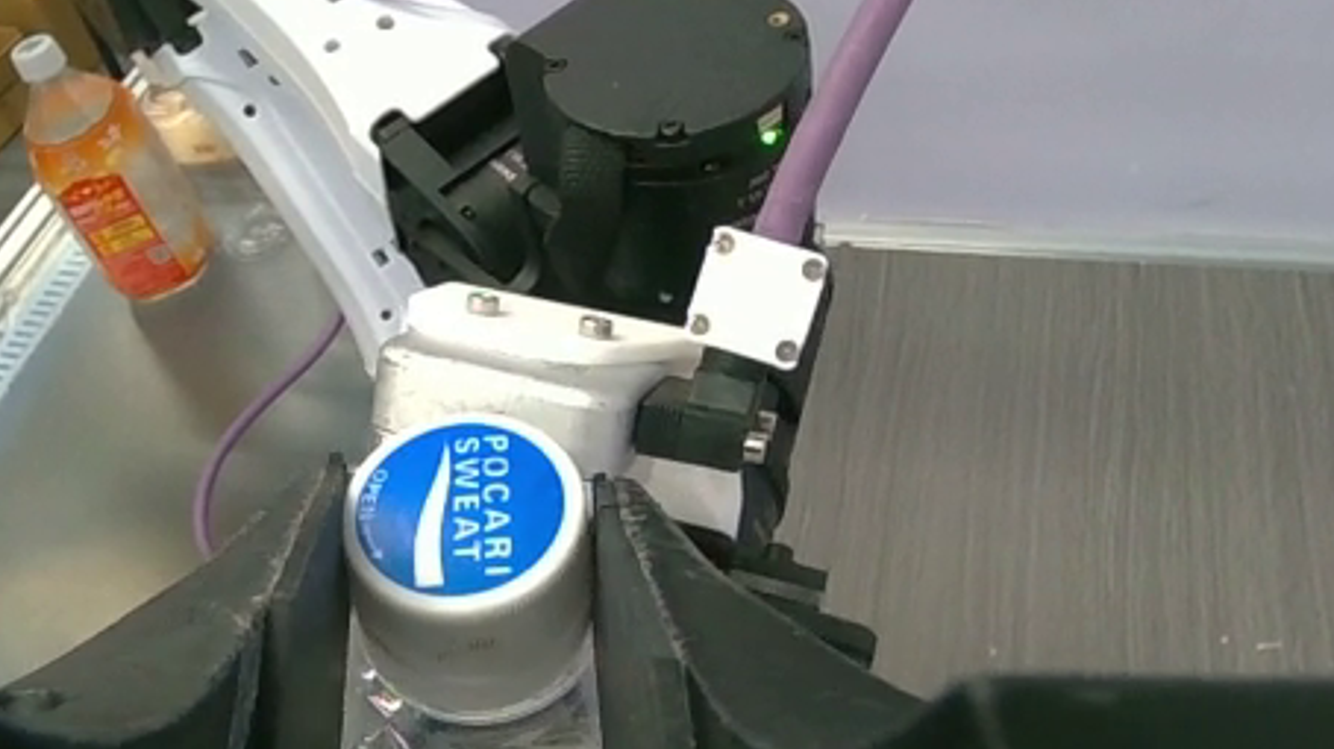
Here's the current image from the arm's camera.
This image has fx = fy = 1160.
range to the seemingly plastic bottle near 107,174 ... 78 cm
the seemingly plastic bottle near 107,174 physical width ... 8 cm
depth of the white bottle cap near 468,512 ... 13 cm
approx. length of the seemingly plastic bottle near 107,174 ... 20 cm
